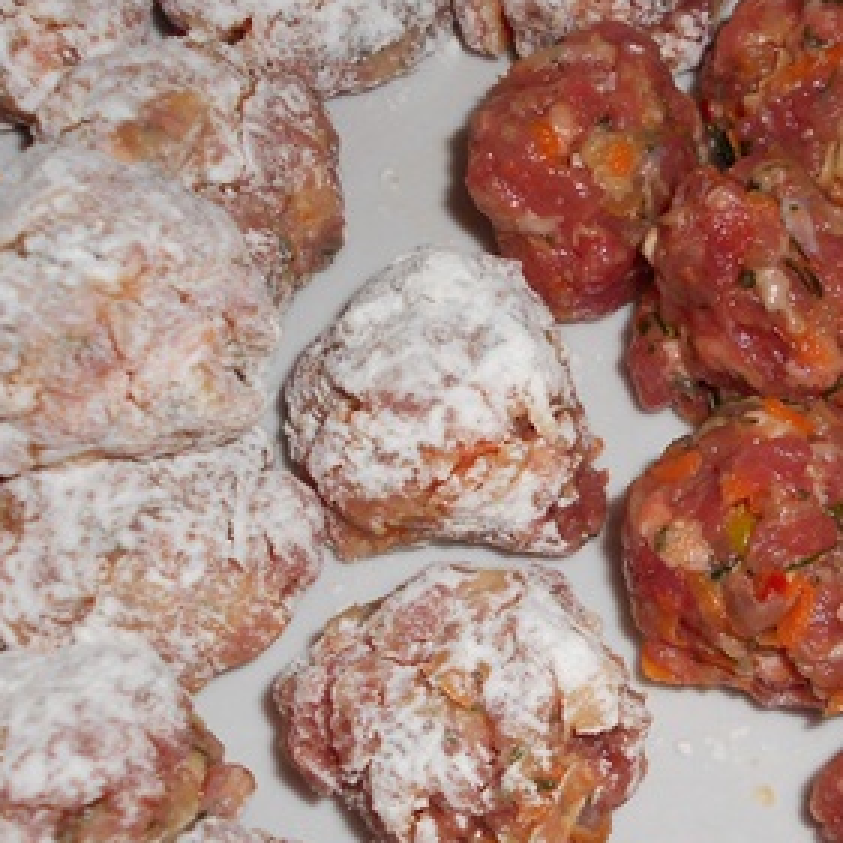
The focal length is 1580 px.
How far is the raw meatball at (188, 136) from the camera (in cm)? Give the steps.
Edges: (72, 68), (342, 247)
Actual size ≈ 4.6 cm
Size in the image = √((342 − 72)² + (247 − 68)²) = 324 px
Depth = focal length × actual size / size in the image = 1580 × 4.6 / 324 = 22.4 cm
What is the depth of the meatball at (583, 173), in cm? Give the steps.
Edges: (487, 92), (634, 296)
Actual size ≈ 3.6 cm
Size in the image = √((634 − 487)² + (296 − 92)²) = 251 px
Depth = focal length × actual size / size in the image = 1580 × 3.6 / 251 = 22.7 cm
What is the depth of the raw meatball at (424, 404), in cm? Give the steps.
Edges: (283, 434), (595, 437)
Actual size ≈ 4.1 cm
Size in the image = √((595 − 283)² + (437 − 434)²) = 312 px
Depth = focal length × actual size / size in the image = 1580 × 4.1 / 312 = 20.8 cm
